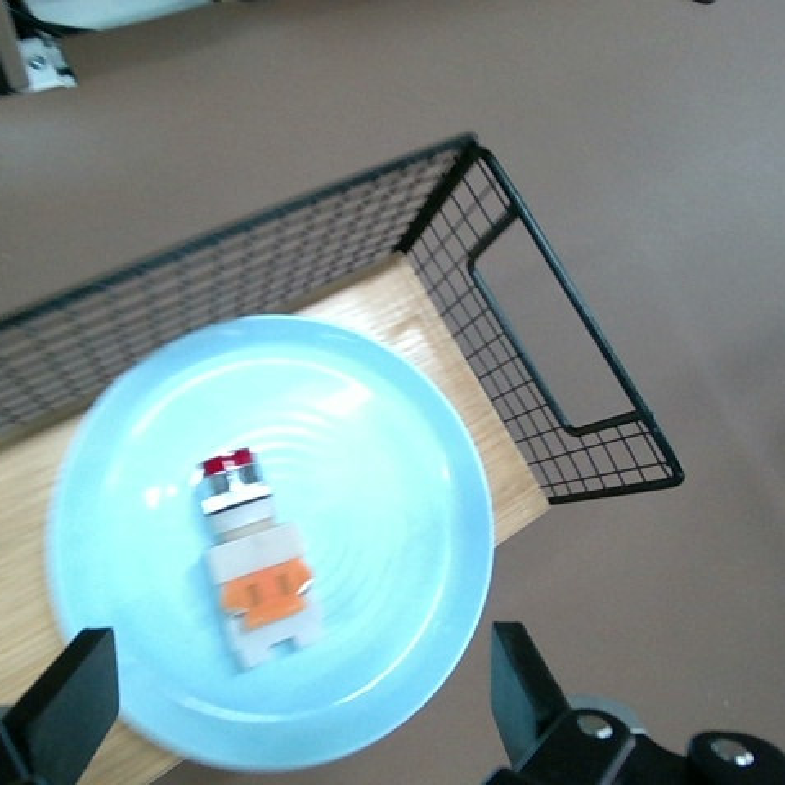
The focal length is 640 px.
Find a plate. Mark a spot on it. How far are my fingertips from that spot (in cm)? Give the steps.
Where the fingertips would meet: at (307, 639), depth ≈ 16.4 cm
Plate: at (368, 458), depth ≈ 30.7 cm
Ahead = object depth - fingertip depth = 30.7 - 16.4 = 14.3 cm
Right of the fingertips ≈ 2.1 cm
Down from the fingertips ≈ -3.4 cm
Straight-line distance = √(ahead² + right² + down²) = √(14.3² + 2.1² + (-3.4)²) = 14.8 cm
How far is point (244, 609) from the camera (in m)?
0.269
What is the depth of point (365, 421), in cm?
31.0
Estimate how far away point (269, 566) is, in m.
0.276
